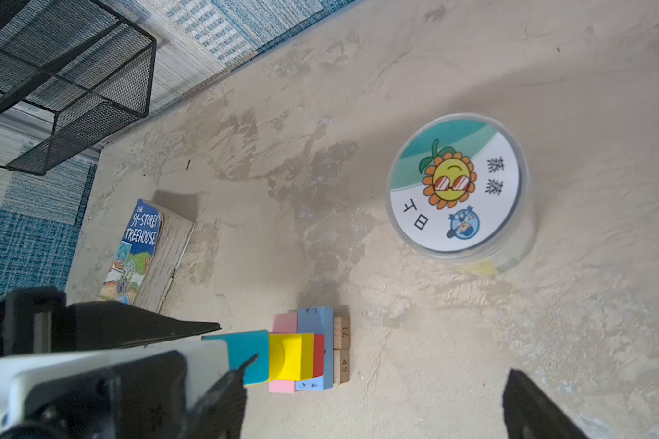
range to the jar at (457, 184) (meters): 0.184
the jar at (457, 184) offset from gripper (L/R) (meters; positive means right): +0.049
required vertical gripper shift to the jar at (457, 184), wrist frame (meters; positive means down): -0.016
